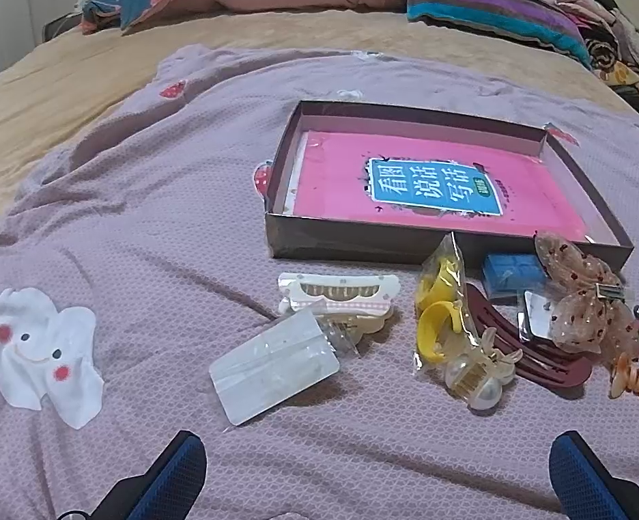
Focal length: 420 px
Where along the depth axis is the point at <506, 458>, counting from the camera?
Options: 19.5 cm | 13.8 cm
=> 19.5 cm
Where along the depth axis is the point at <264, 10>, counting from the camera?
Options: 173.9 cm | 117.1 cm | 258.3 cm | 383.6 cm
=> 117.1 cm
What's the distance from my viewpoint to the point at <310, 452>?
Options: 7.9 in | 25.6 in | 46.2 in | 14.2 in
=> 7.9 in
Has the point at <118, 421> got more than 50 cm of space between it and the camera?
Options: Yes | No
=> No
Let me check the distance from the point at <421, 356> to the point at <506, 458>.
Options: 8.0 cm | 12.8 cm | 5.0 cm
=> 8.0 cm
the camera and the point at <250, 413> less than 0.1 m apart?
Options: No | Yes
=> No
